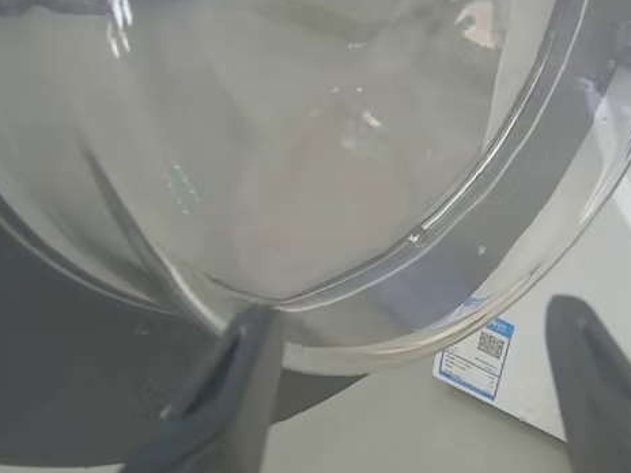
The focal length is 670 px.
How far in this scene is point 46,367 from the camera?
25.7 cm

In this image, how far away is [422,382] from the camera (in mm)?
679

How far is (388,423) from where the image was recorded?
643mm

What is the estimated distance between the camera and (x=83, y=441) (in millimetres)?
290

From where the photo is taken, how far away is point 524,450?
614 mm
